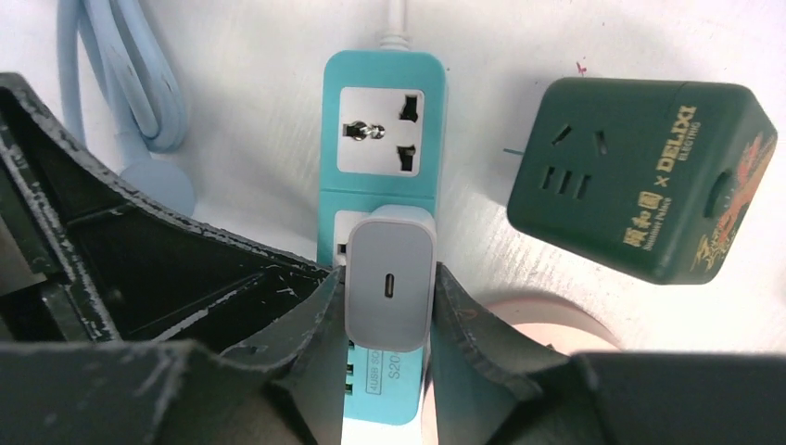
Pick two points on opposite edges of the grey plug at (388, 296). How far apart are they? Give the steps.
Physical span ≈ 4.4 cm
Edge pixels: (386, 350), (392, 218)
Span in pixels = √((392 − 386)² + (350 − 218)²) = 132 px
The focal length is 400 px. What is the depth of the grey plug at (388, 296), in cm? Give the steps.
Depth = focal length × physical span ÷ span in pixels = 400 × 4.4 ÷ 132 = 13.3 cm
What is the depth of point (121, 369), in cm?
3.3
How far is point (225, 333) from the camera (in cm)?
13.4
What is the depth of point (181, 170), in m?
0.20
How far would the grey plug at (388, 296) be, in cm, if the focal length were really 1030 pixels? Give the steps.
Depth = focal length × physical span ÷ span in pixels = 1030 × 4.4 ÷ 132 = 34.3 cm
